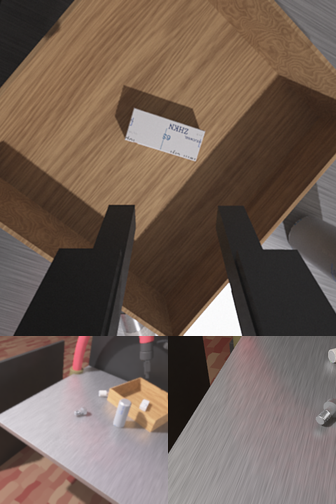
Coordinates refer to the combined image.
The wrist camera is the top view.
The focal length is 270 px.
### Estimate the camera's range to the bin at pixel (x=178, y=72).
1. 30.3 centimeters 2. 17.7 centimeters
1.

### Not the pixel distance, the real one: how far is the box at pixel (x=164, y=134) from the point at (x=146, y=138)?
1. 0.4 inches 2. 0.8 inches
2.

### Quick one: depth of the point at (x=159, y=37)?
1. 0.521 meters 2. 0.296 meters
2.

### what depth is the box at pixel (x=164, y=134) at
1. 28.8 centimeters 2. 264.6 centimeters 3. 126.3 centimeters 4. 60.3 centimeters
1.

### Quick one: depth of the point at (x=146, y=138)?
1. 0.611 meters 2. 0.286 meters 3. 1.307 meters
2.

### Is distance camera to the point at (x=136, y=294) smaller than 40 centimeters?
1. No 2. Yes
2.

